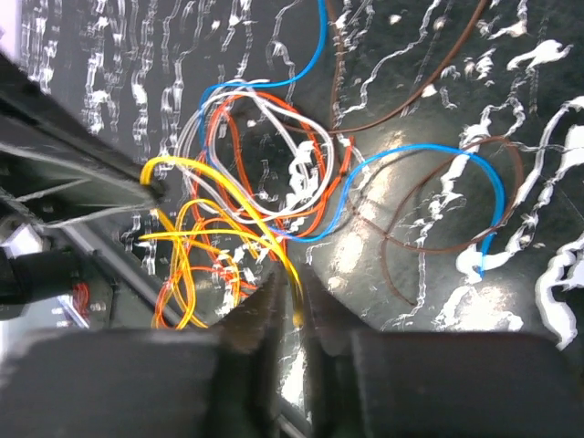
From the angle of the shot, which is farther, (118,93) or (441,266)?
(118,93)

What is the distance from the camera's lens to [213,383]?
0.142ft

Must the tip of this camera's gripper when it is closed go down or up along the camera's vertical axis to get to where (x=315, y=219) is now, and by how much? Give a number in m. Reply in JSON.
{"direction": "up", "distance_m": 0.022}

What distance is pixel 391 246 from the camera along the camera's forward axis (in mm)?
229

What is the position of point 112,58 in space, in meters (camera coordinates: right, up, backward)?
(-0.198, 0.178, -0.384)

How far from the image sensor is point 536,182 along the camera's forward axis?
0.593 feet

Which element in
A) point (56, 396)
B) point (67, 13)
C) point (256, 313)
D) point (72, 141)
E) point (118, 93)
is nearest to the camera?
point (56, 396)

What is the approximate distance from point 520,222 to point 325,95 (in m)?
0.143

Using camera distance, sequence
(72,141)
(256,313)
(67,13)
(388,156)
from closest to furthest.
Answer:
(256,313) → (72,141) → (388,156) → (67,13)

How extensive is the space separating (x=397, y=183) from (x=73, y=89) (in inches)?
16.86

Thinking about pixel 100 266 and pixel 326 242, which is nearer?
pixel 326 242

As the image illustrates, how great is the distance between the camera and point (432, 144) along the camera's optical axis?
207 mm

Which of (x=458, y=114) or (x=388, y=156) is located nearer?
(x=458, y=114)

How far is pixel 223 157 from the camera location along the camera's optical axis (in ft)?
1.001

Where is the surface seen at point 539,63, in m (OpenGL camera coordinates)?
(0.120, 0.078, -0.174)

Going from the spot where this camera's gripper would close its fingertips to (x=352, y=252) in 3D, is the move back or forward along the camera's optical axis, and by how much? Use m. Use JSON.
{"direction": "forward", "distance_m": 0.097}

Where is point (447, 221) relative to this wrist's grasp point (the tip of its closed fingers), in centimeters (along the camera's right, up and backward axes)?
(9.0, 2.0, -5.9)

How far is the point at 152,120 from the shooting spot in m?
0.356

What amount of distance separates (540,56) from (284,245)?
19.4 cm

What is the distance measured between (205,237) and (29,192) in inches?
6.02

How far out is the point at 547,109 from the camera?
174 mm

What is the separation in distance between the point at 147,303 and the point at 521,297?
36.5 centimetres

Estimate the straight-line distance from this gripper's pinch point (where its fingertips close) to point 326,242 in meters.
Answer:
0.111

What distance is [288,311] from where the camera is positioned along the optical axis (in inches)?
11.25

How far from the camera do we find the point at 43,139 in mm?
174

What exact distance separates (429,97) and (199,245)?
0.768 ft

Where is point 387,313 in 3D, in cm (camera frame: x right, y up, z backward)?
(6.1, -6.0, -23.7)
